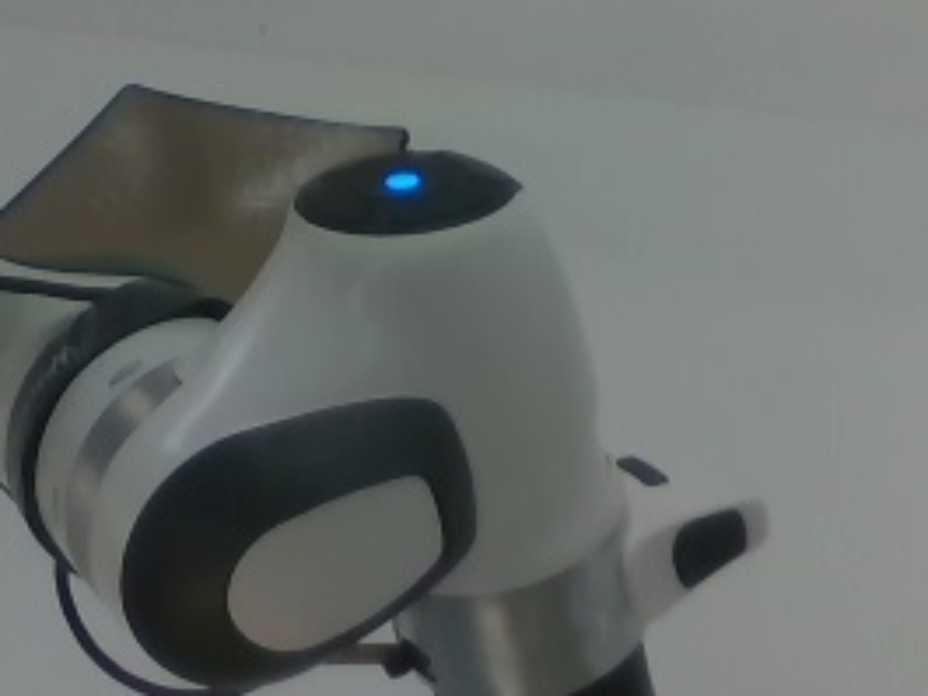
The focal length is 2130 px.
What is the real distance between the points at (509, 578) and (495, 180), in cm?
12.7
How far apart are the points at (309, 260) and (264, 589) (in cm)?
9.7
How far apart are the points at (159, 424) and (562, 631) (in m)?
0.155
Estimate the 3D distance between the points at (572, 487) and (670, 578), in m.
0.063
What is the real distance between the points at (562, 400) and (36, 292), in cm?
17.5
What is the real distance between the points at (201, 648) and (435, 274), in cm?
12.9
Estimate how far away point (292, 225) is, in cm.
64.8
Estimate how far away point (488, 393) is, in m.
0.638
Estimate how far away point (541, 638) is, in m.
0.676
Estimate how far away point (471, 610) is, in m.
0.674
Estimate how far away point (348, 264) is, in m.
0.626
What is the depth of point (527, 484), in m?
0.656
